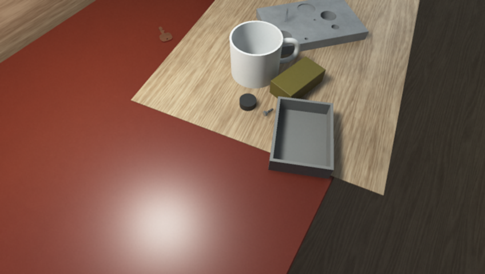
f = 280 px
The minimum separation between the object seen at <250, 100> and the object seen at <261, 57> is 1 in.
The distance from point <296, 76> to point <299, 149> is 5 in.
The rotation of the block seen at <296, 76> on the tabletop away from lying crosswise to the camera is 42 deg.
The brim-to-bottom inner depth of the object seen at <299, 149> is 1 in.
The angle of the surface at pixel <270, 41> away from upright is 0 deg.
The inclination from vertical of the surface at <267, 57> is 0 deg.
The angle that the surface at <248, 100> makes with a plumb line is 90 deg.
